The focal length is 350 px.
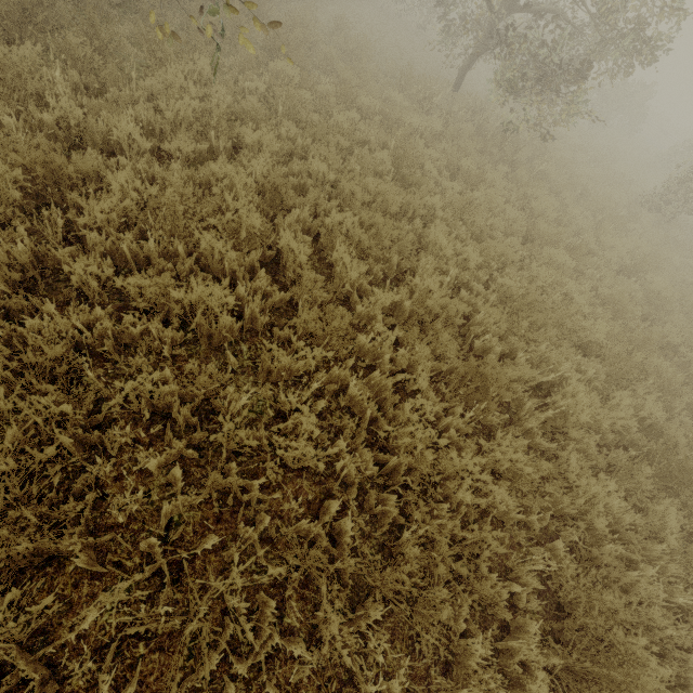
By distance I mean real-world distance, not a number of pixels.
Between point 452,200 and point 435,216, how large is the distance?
3.32ft

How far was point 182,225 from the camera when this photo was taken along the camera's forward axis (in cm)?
382

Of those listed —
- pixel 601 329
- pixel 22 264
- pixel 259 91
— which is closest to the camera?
pixel 22 264

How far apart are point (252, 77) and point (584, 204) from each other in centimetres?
963

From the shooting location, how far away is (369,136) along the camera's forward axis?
7.41 metres

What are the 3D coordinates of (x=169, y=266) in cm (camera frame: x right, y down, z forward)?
(-189, -85, 371)

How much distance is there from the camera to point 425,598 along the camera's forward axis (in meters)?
2.69

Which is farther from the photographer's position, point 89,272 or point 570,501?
point 570,501

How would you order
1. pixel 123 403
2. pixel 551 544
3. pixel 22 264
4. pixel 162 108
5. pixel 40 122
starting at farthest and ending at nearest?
1. pixel 162 108
2. pixel 40 122
3. pixel 551 544
4. pixel 22 264
5. pixel 123 403

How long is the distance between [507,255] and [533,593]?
4.96m

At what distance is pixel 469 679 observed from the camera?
8.30 feet

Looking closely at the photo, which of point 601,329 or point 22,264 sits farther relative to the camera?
point 601,329

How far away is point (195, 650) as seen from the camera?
224cm

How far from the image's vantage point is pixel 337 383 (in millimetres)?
3729

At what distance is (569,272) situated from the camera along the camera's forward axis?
7113 mm

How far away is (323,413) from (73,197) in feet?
11.4

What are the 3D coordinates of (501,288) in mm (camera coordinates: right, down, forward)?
(2591, -966, 5777)

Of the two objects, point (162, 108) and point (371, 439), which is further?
point (162, 108)

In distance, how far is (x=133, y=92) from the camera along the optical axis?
5402 mm

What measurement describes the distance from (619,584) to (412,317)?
11.3ft

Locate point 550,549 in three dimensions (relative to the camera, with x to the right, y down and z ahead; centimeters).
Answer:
(208, 207, 354)

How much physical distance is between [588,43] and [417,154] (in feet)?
30.3

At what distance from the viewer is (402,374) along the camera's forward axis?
389 cm
